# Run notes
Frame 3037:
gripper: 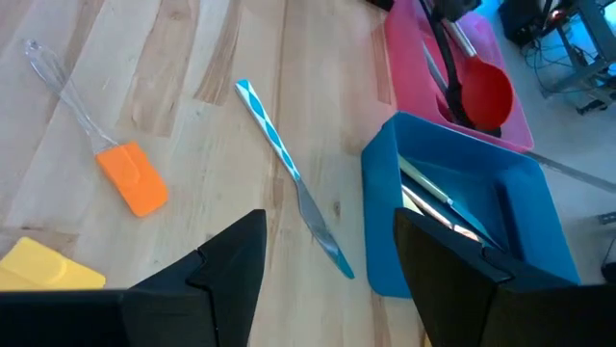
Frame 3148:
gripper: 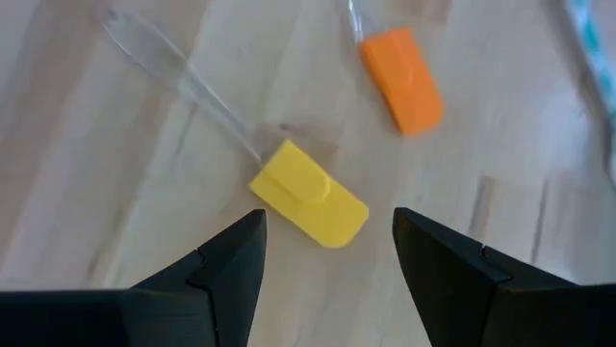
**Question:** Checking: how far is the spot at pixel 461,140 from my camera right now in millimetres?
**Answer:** approximately 184 millimeters

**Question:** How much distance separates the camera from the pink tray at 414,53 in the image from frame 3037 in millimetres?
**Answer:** approximately 425 millimeters

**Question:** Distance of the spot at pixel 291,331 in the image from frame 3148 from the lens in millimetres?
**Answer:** approximately 157 millimeters

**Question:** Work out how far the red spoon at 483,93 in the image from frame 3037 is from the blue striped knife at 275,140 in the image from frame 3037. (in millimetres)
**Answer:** approximately 333 millimeters

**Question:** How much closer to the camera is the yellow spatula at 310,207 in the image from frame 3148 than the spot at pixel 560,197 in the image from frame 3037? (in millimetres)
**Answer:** 2037 millimeters

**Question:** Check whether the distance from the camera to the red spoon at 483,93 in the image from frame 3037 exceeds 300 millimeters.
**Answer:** yes

